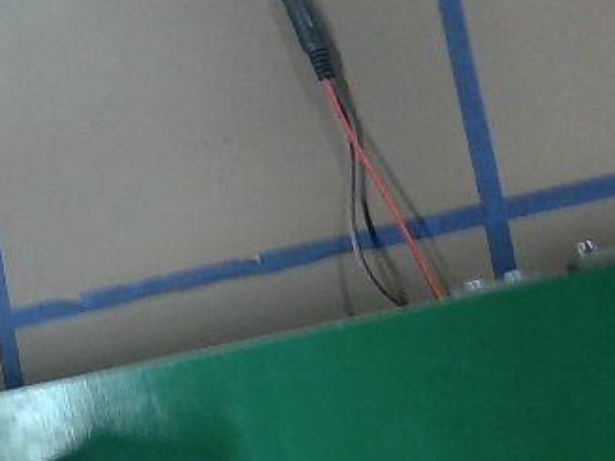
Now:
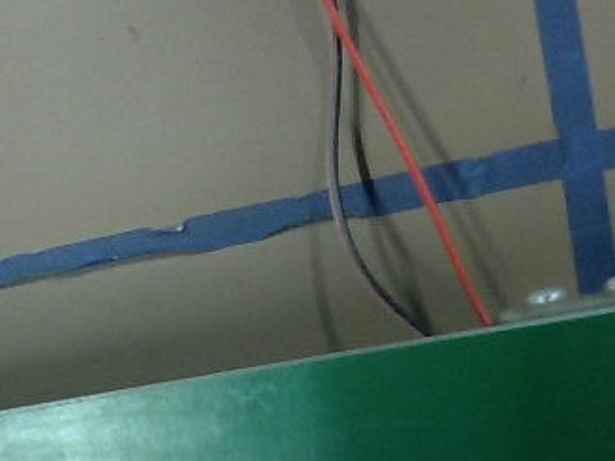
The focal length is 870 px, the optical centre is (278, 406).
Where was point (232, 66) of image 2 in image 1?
[288, 162]
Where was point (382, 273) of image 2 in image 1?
[382, 280]
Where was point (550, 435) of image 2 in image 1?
[477, 348]
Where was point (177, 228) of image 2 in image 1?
[255, 258]
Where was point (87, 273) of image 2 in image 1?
[199, 287]
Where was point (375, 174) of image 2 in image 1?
[375, 223]
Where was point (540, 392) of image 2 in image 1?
[471, 327]
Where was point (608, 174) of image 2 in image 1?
[510, 221]
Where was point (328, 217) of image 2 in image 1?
[349, 249]
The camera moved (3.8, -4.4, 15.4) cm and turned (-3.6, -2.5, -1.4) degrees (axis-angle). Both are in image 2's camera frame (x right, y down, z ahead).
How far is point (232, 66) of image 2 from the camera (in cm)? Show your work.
Match in image 1: (288, 162)
Lens distortion: small
Without the rotation = (288, 162) rotated by (3.6, 2.5, 1.4) degrees = (333, 102)
Parallax in x = 333 - 232 = 101 px
Pixels from centre = 333 - 278 = 55 px
Depth = (focal length * move right - pixels from centre * move ahead) / parallax = (870 * 3.8 - 55 * 15.4) / 101 = (3306 - 847) / 101 = 2459 / 101 = 24.3 cm
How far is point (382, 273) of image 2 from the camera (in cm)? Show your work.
Match in image 1: (382, 280)
Lens distortion: small
Without the rotation = (382, 280) rotated by (3.6, 2.5, 1.4) degrees = (426, 226)
Parallax in y = 226 - 273 = -47 px
Pixels from centre = 226 - 406 = -180 px
Depth = (focal length * move down - pixels from centre * move ahead) / parallax = (870 * (-4.4) - (-180) * 15.4) / (-47) = (-3828 - (-2772)) / (-47) = -1056 / (-47) = 22.5 cm
